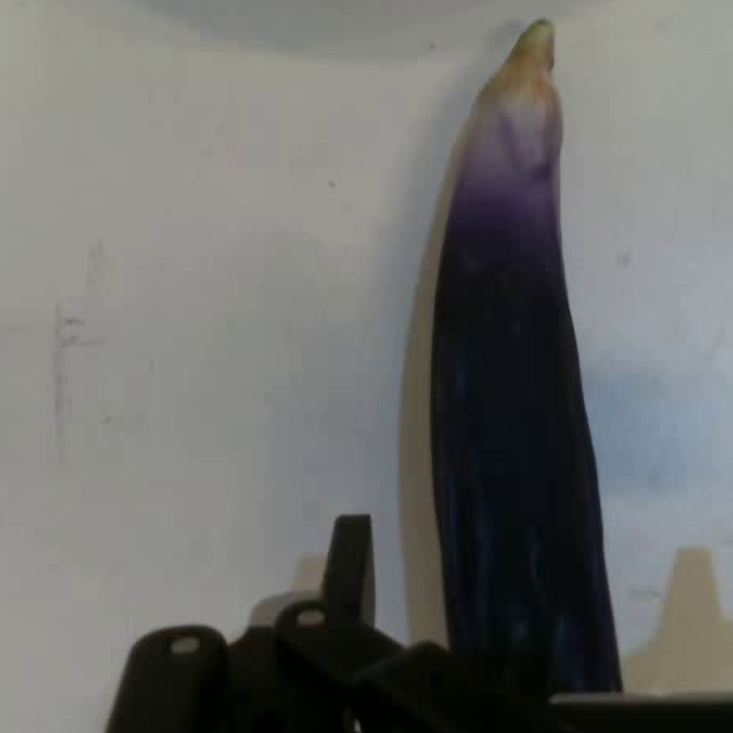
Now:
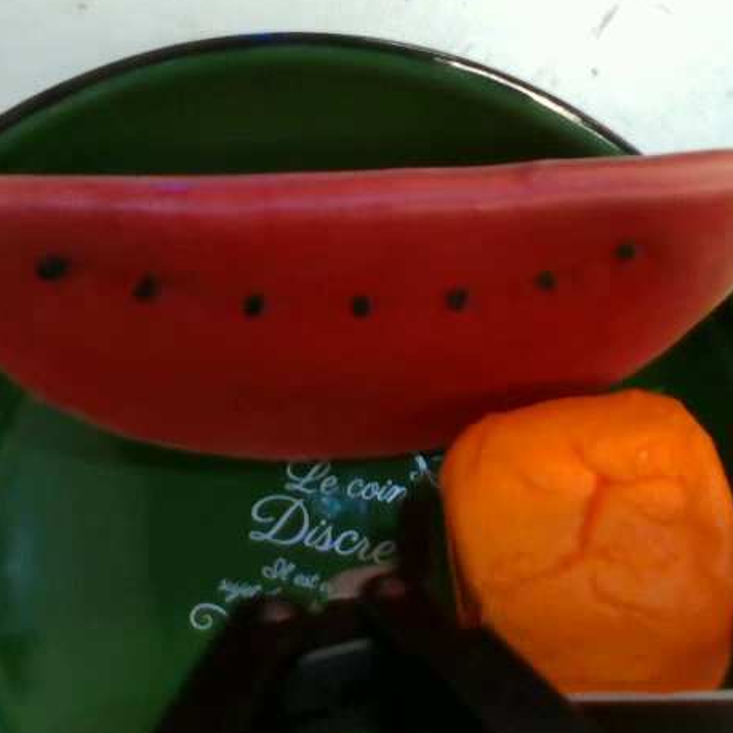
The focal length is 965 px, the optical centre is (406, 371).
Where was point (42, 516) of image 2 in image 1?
out of view
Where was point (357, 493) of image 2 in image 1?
out of view
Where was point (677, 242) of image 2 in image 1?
out of view
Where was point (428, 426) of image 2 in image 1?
out of view
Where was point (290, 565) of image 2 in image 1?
out of view
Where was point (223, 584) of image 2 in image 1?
out of view
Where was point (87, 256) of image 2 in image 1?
out of view
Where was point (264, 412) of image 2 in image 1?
out of view
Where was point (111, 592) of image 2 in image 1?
out of view
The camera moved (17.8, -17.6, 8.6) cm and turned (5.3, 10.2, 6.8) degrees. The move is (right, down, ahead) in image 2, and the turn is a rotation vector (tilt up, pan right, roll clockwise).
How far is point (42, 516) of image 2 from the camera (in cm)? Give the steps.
Same point in image 1: out of view, so can't triangulate
Depth by eye ≈ 22.1 cm
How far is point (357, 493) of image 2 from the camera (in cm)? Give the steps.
Same point in image 1: out of view, so can't triangulate
Depth by eye ≈ 22.7 cm
